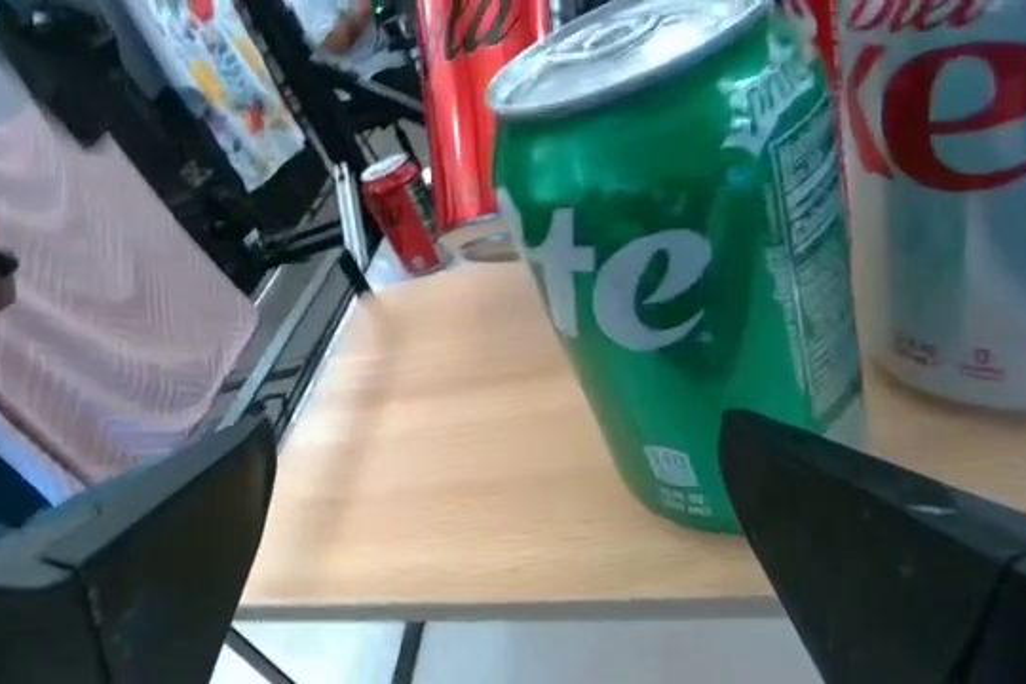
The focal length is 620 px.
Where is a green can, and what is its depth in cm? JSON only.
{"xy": [667, 183], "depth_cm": 10.7}
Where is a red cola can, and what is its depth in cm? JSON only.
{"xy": [474, 31], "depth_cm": 21.6}
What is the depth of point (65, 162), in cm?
226.7
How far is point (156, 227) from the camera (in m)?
2.593
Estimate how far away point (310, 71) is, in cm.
73.5
